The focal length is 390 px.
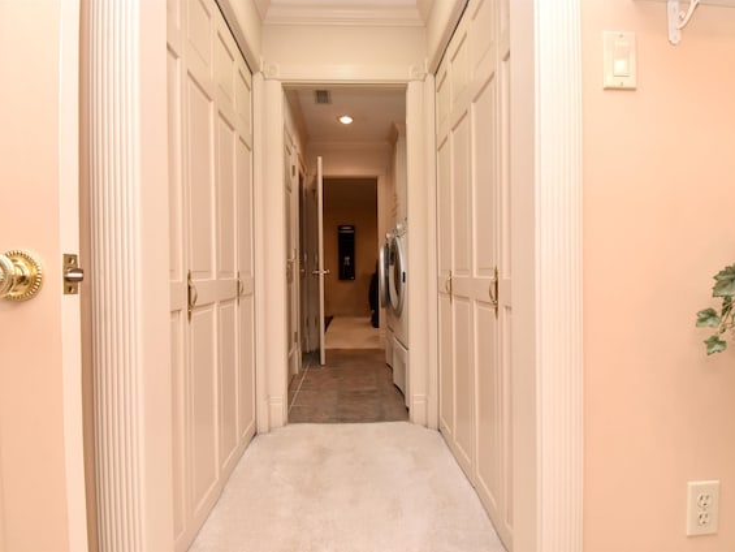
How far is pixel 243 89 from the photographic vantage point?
2126 millimetres

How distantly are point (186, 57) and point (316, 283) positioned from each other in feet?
12.8

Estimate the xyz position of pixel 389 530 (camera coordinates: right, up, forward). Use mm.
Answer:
(78, -935, 1434)

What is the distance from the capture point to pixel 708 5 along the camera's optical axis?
3.32ft

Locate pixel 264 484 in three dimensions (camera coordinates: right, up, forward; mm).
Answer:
(-467, -941, 1738)

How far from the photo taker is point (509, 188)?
49.8 inches

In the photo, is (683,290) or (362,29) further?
(362,29)

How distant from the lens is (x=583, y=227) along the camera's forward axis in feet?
3.13

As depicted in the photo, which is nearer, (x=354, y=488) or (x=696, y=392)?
(x=696, y=392)

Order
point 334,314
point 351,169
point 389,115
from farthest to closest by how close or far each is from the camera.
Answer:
point 334,314
point 351,169
point 389,115

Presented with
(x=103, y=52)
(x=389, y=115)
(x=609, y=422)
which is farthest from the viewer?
(x=389, y=115)

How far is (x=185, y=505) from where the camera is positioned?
4.11ft

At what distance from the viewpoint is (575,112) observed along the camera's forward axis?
927 mm

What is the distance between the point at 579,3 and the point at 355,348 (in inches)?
176

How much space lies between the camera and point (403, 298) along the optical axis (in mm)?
2732

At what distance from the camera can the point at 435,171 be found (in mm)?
2372

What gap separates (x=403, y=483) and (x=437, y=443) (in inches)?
19.4

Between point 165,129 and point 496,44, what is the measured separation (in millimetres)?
1075

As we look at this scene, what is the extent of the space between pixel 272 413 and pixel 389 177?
3494 mm

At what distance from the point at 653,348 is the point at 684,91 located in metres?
0.64

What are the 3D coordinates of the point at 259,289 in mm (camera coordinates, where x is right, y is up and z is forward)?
(-657, -83, 2327)

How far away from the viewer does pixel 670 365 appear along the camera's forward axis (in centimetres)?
100
